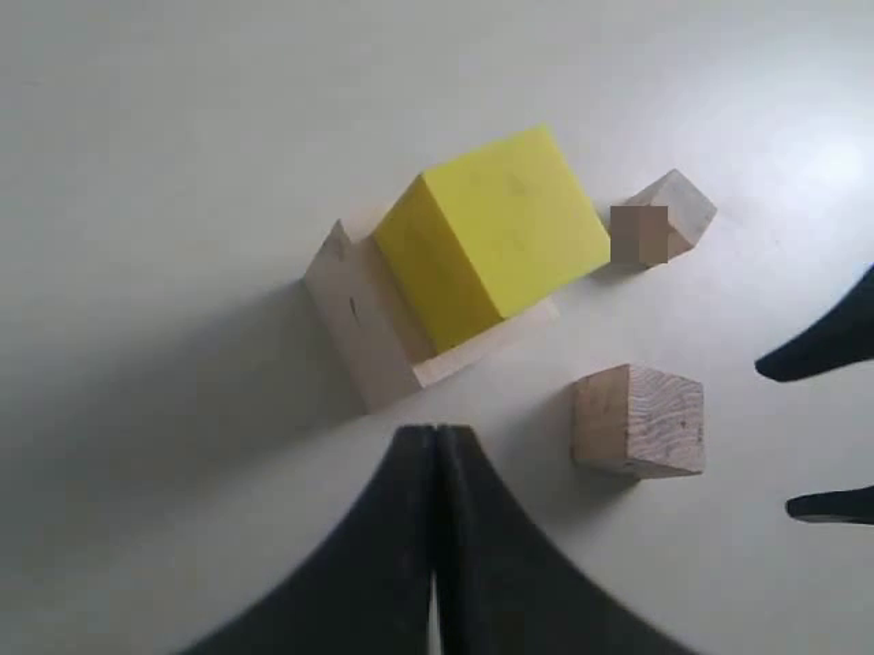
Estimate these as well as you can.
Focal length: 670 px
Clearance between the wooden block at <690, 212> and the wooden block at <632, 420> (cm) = 8.7
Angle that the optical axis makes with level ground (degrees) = 63
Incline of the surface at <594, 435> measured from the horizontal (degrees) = 88
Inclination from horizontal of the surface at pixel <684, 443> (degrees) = 0
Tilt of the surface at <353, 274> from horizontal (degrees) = 89
